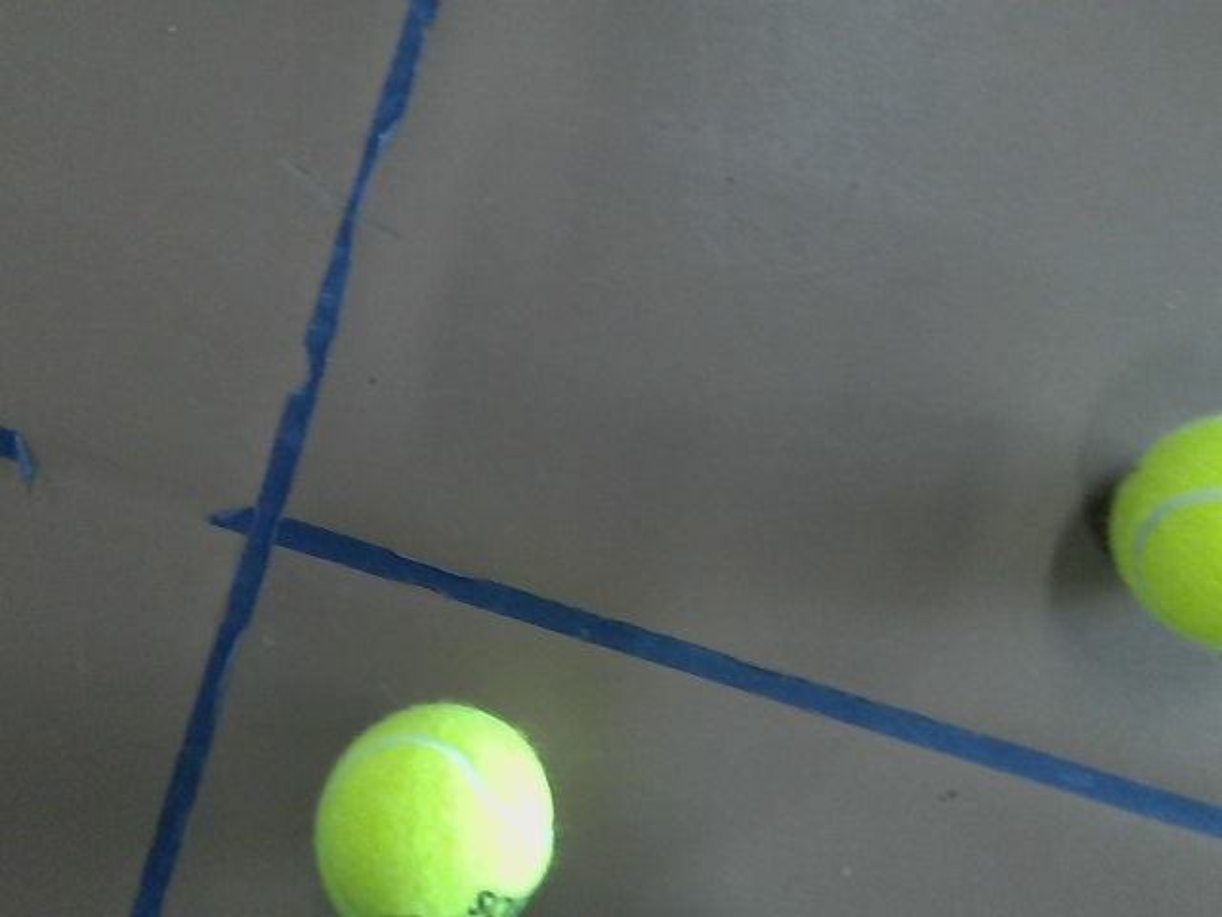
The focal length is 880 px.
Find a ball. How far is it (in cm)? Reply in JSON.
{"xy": [434, 803], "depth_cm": 23.9}
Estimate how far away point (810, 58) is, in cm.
29.6
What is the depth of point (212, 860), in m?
0.30
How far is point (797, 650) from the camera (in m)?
0.29
